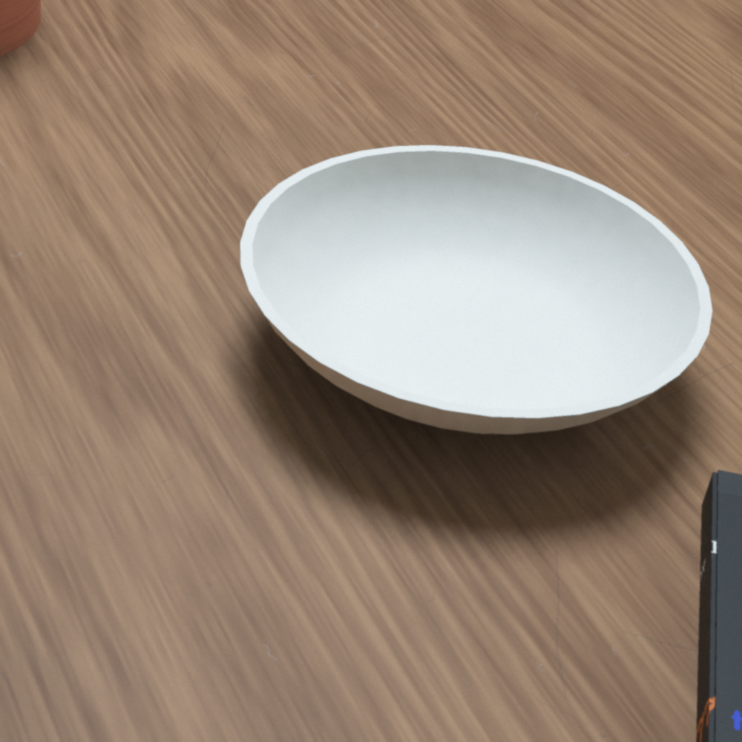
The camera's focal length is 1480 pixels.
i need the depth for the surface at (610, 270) 407 mm.
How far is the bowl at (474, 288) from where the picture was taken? 408 mm.
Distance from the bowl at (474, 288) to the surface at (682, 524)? 95 mm.
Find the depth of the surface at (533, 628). 317 mm.
